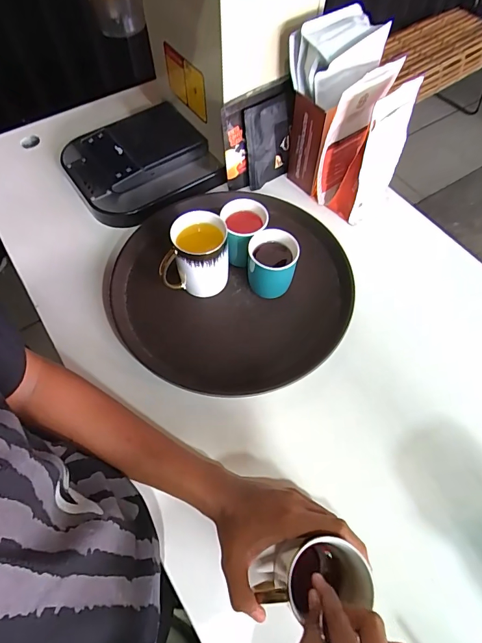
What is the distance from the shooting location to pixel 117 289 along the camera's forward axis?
1.837ft

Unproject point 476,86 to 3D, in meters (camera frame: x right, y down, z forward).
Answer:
(1.271, -1.271, 2.073)

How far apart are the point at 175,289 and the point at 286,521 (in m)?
0.34

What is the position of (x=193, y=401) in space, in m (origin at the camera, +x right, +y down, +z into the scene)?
(-0.059, 0.099, 0.478)

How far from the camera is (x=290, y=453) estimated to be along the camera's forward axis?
0.46 meters

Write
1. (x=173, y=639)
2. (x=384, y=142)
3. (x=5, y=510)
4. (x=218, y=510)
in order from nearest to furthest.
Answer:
(x=5, y=510)
(x=218, y=510)
(x=173, y=639)
(x=384, y=142)

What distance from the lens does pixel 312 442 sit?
469 millimetres

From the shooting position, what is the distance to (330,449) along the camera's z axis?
468mm

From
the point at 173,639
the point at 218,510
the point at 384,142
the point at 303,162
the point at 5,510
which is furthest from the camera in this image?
the point at 303,162

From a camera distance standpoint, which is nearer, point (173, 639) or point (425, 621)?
point (425, 621)

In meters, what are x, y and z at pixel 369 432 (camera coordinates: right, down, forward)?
(0.159, 0.137, 0.475)

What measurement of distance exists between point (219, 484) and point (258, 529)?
0.226ft

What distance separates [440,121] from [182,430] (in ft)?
8.19

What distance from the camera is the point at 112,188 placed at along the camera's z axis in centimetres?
60.4

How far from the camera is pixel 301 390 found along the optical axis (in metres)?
0.48

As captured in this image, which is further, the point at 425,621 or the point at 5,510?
the point at 425,621

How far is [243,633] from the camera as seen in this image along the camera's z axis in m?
0.38

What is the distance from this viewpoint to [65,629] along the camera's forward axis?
0.780 ft

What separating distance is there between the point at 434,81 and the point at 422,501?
1.97 metres

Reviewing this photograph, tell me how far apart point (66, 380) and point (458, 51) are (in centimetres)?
231.6

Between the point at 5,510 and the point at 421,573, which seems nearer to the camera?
the point at 5,510

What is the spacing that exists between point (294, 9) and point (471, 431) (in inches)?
27.55

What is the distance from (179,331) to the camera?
1.755 feet
